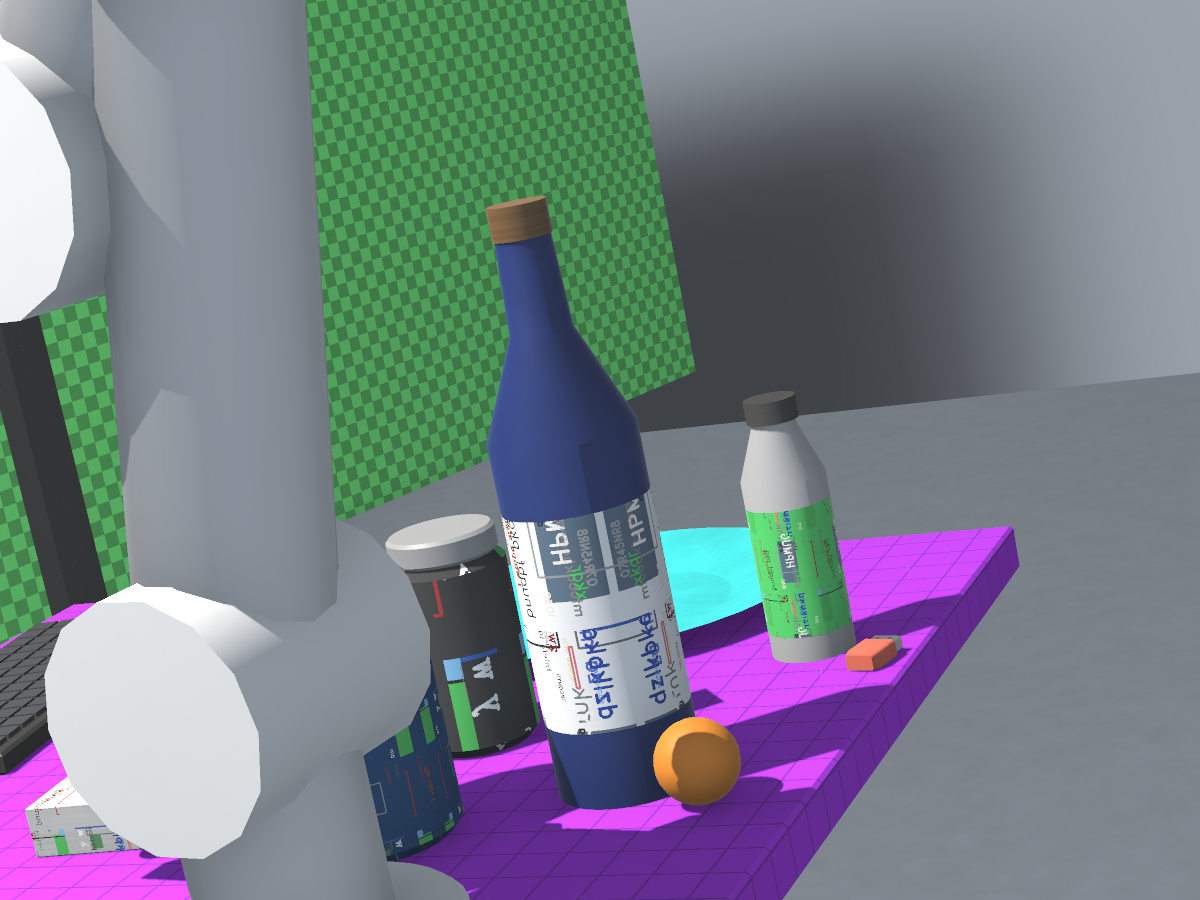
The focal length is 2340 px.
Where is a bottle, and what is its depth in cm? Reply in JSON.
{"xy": [580, 535], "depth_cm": 113.2}
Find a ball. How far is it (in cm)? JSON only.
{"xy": [697, 761], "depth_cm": 112.1}
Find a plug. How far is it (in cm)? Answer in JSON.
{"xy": [873, 653], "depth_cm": 129.1}
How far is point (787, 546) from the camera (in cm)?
131.7
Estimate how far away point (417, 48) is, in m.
6.235
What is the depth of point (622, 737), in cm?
115.3
